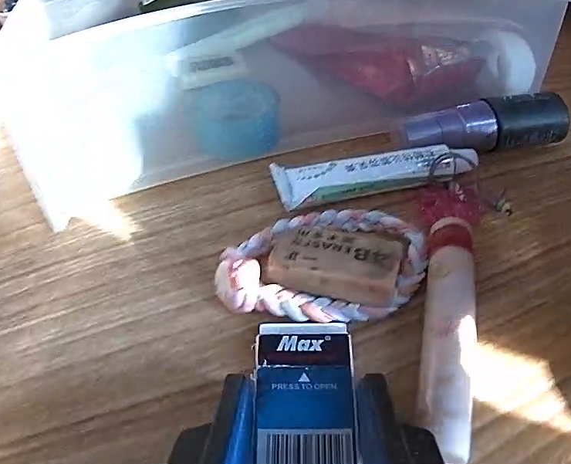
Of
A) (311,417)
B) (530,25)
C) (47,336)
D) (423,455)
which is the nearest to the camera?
(423,455)

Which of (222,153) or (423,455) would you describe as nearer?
(423,455)

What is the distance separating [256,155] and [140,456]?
0.129 meters

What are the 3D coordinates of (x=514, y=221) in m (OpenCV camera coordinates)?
(0.091, -0.006, 0.175)

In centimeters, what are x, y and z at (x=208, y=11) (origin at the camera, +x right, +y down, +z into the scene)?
(-2.6, -7.3, 14.5)

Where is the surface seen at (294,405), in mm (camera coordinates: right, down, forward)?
(2, 45, 117)

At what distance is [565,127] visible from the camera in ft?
0.639

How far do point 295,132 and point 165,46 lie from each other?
0.229ft

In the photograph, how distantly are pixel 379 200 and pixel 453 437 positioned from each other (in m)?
0.101

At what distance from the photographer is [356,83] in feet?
0.621

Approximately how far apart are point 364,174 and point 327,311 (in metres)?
0.061

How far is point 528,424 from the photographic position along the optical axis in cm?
11.6

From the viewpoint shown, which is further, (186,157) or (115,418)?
(186,157)

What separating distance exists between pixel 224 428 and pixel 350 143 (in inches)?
5.84

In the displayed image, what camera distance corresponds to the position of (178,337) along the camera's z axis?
0.470 ft

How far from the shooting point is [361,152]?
0.206m

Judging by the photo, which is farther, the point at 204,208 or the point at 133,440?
the point at 204,208

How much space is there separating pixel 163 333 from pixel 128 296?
0.83 inches

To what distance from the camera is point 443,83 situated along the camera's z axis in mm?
203

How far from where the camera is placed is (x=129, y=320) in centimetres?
14.8

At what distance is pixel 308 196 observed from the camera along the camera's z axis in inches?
6.90

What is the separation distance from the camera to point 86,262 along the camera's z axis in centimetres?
16.7

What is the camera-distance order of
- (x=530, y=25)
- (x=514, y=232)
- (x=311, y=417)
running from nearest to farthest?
(x=311, y=417) < (x=514, y=232) < (x=530, y=25)
